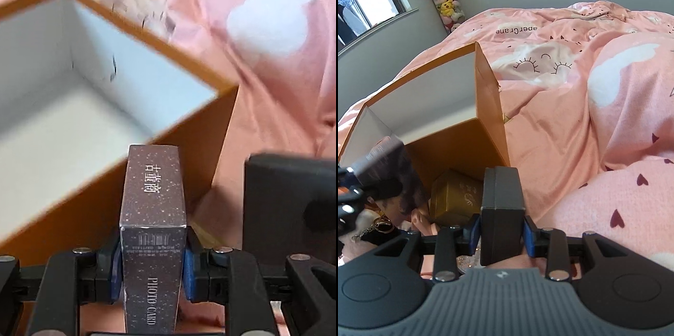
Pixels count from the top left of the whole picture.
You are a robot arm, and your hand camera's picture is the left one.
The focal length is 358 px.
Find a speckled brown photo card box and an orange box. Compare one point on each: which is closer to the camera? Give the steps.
Speckled brown photo card box: at (153, 214), depth ≈ 12.3 cm
Orange box: at (105, 195), depth ≈ 18.3 cm
Comparison: 12.3 < 18.3
Answer: speckled brown photo card box
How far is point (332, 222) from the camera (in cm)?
17.9
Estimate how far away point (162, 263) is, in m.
0.125
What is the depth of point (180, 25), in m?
0.457
